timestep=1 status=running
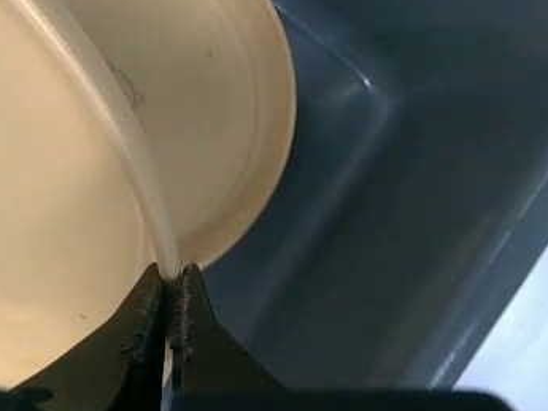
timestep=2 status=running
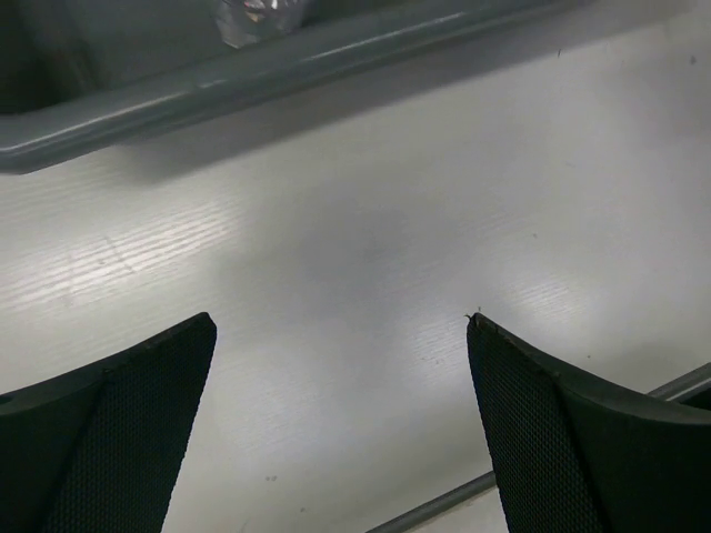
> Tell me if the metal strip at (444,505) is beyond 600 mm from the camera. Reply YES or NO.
NO
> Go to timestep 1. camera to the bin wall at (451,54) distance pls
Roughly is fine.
about 313 mm
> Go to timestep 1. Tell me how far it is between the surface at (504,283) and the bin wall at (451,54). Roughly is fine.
about 135 mm
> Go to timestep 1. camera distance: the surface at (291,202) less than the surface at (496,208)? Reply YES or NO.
NO
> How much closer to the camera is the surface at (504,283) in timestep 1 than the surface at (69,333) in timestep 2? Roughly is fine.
75 mm
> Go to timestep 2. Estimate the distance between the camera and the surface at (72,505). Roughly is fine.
about 76 mm
